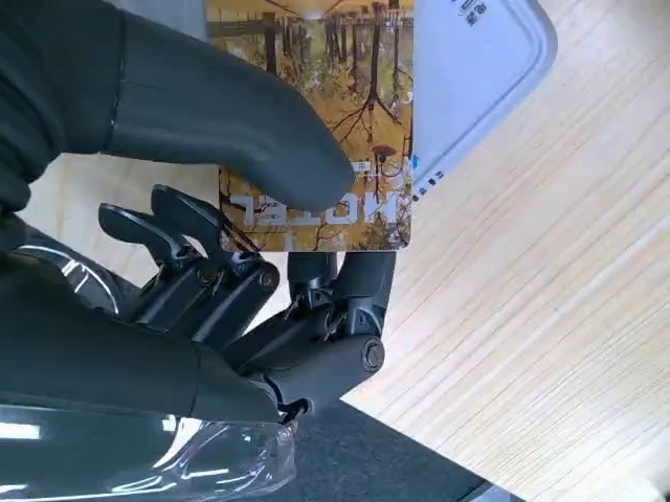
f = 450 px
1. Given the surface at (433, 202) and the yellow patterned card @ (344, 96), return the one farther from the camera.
The surface at (433, 202).
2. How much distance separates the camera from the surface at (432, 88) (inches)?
Roughly 5.7 in.
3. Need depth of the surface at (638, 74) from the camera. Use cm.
Somewhere near 16.1 cm.
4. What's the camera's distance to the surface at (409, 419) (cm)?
Roughly 23.6 cm from the viewpoint.
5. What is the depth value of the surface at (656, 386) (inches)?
9.3 in.
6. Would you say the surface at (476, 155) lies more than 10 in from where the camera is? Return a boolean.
False
